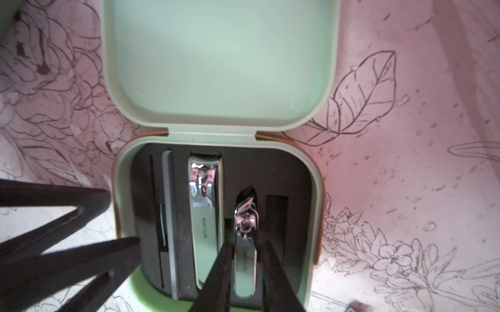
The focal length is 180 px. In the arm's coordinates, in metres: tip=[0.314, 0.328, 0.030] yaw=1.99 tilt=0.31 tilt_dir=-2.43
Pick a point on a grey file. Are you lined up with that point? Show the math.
Grey file: pixel (170, 216)
Where the gripper would land: (248, 245)
Offset right in the picture ≈ -0.045 m
Offset up in the picture ≈ 0.015 m
Picture right, in the arm's axes = (cos(yaw), sin(yaw)) = (cos(1.99), sin(1.99)) = (-0.407, 0.913)
Picture up, in the arm's axes = (-sin(yaw), cos(yaw)) = (-0.913, -0.407)
Move = offset right * picture right + offset up * picture up = -0.045 * (-0.407, 0.913) + 0.015 * (-0.913, -0.407) = (0.005, -0.047) m
Goal = tip + move = (0.314, 0.328) + (0.005, -0.047) = (0.319, 0.281) m
Distance to move = sqrt(0.005^2 + (-0.047)^2) = 0.047 m
Lined up (within 0.02 m)? 0.047 >= 0.02, so no
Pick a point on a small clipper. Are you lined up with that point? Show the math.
Small clipper: pixel (245, 259)
Where the gripper would land: (248, 245)
Offset right in the picture ≈ -0.002 m
Offset up in the picture ≈ -0.009 m
Picture right, in the arm's axes = (cos(yaw), sin(yaw)) = (cos(1.99), sin(1.99)) = (-0.407, 0.913)
Picture up, in the arm's axes = (-sin(yaw), cos(yaw)) = (-0.913, -0.407)
Move = offset right * picture right + offset up * picture up = -0.002 * (-0.407, 0.913) + (-0.009) * (-0.913, -0.407) = (0.009, 0.002) m
Goal = tip + move = (0.314, 0.328) + (0.009, 0.002) = (0.323, 0.330) m
Distance to move = sqrt(0.009^2 + 0.002^2) = 0.009 m
Lined up (within 0.02 m)? 0.009 < 0.02, so yes
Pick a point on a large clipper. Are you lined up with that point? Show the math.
Large clipper: pixel (204, 216)
Where the gripper would land: (248, 245)
Offset right in the picture ≈ -0.024 m
Offset up in the picture ≈ 0.016 m
Picture right, in the arm's axes = (cos(yaw), sin(yaw)) = (cos(1.99), sin(1.99)) = (-0.407, 0.913)
Picture up, in the arm's axes = (-sin(yaw), cos(yaw)) = (-0.913, -0.407)
Move = offset right * picture right + offset up * picture up = -0.024 * (-0.407, 0.913) + 0.016 * (-0.913, -0.407) = (-0.005, -0.028) m
Goal = tip + move = (0.314, 0.328) + (-0.005, -0.028) = (0.309, 0.300) m
Distance to move = sqrt((-0.005)^2 + (-0.028)^2) = 0.028 m
Lined up (within 0.02 m)? 0.028 >= 0.02, so no
